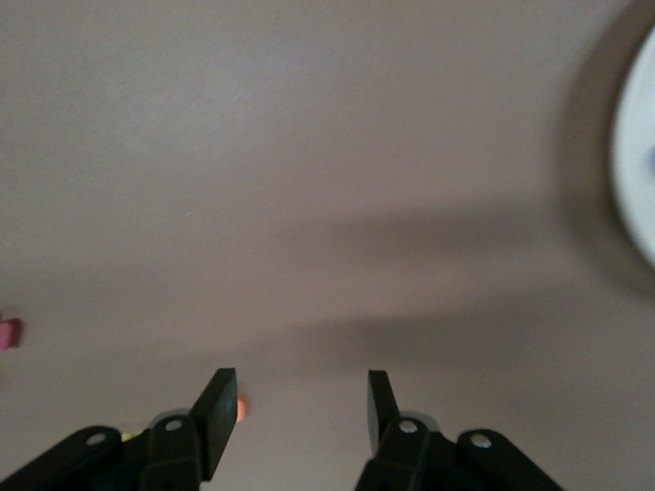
**how much distance between gripper fingers and the beige plate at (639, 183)**
approximately 8.3 inches

**How far are the tips of the gripper jaws from the pink scrap?**
approximately 8.5 inches

